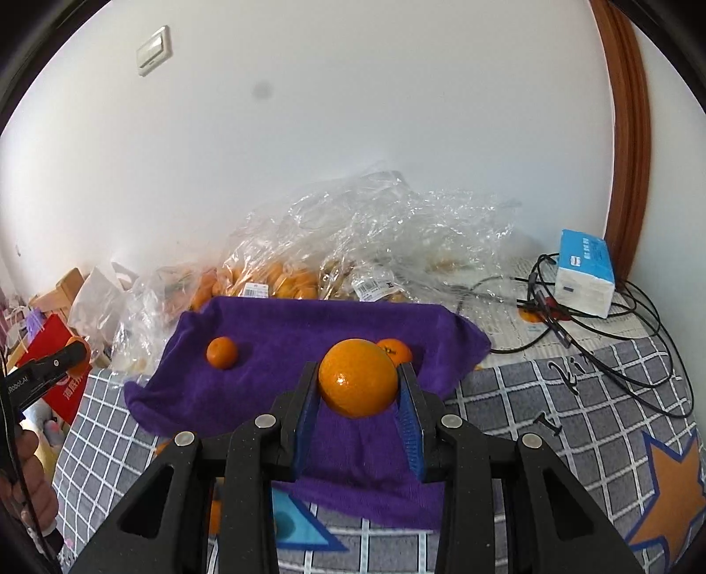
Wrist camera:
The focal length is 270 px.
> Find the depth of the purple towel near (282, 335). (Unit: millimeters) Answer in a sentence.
From the look of it, the purple towel near (282, 335) is 335 mm from the camera.
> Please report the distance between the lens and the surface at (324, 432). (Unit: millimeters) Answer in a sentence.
From the look of it, the surface at (324, 432) is 222 mm from the camera.
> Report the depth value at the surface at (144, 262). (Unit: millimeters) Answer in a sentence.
Measured from the camera, the surface at (144, 262) is 522 mm away.
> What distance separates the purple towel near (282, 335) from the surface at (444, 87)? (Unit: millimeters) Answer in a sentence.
Between the purple towel near (282, 335) and the surface at (444, 87), the distance is 406 mm.
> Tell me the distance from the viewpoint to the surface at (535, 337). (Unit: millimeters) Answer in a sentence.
The camera's distance to the surface at (535, 337) comes out to 263 mm.
